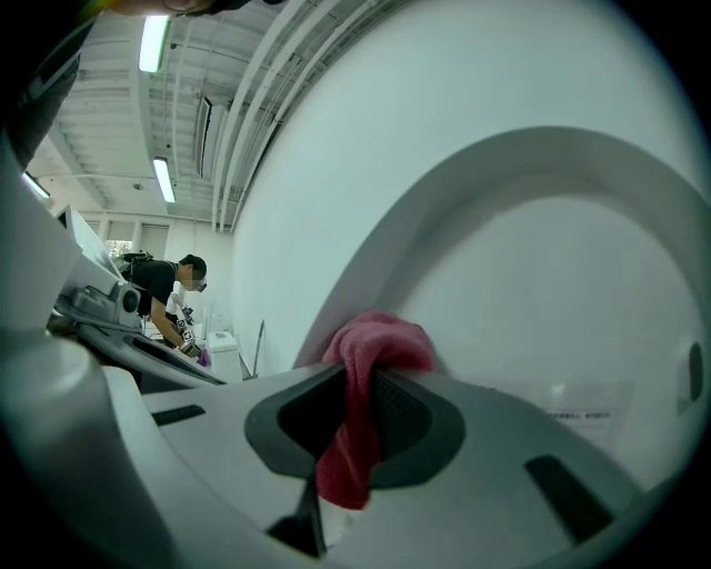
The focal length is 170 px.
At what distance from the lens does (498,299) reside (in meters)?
0.10

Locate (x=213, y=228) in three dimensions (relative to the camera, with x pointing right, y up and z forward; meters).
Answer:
(-3.067, 1.142, 2.849)

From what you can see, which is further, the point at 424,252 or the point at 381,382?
the point at 424,252

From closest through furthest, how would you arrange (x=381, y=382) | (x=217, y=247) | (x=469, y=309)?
(x=381, y=382)
(x=469, y=309)
(x=217, y=247)

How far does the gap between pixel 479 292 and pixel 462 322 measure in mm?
25

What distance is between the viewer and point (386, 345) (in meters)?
0.10

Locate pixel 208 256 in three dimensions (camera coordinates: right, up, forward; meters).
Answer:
(-3.156, 0.544, 2.841)

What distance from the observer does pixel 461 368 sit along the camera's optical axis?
0.10 m

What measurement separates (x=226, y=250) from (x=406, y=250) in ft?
13.93

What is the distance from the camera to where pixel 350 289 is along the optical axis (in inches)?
5.38

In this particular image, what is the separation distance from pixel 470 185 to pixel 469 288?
0.09 metres

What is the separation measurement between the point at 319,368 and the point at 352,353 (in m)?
0.02

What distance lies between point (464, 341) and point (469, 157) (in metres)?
0.14

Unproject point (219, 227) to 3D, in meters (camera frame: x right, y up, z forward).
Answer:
(-3.019, 1.193, 2.965)

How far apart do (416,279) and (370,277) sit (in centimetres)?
4.0

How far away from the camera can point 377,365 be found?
9.7cm

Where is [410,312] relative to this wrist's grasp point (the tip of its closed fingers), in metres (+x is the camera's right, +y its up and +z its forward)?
(0.051, 0.027, 0.030)

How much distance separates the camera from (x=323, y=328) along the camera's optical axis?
0.441 feet

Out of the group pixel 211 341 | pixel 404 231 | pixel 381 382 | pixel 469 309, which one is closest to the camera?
pixel 381 382

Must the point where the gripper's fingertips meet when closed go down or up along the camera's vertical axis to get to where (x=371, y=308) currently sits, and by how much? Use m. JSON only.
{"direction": "up", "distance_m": 0.028}

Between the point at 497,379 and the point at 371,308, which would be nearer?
the point at 497,379

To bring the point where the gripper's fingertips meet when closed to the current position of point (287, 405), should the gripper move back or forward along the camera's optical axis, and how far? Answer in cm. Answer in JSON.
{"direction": "back", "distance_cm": 5.3}

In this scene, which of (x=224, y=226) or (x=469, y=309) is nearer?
(x=469, y=309)

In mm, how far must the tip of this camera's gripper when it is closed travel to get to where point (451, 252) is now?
115

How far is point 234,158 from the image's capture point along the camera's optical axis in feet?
4.72

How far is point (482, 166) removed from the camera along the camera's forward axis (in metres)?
0.10

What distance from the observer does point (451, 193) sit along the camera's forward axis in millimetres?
120
